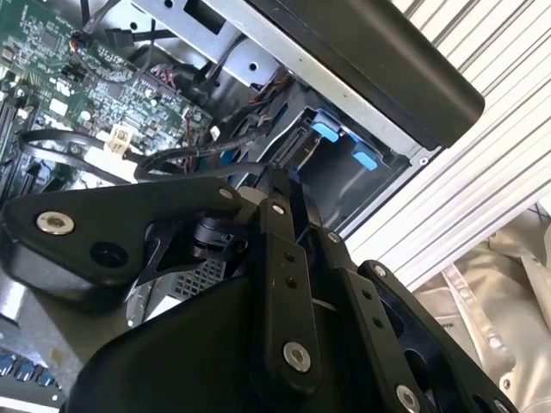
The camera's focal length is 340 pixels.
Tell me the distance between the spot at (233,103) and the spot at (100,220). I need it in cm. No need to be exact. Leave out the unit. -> 27
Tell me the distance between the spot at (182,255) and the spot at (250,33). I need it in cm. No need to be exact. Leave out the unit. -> 10
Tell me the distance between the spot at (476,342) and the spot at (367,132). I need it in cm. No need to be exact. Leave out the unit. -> 56
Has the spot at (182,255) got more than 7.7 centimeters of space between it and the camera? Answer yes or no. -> Yes
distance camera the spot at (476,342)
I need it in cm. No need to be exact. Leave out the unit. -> 58
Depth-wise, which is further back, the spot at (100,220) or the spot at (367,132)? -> spot at (367,132)
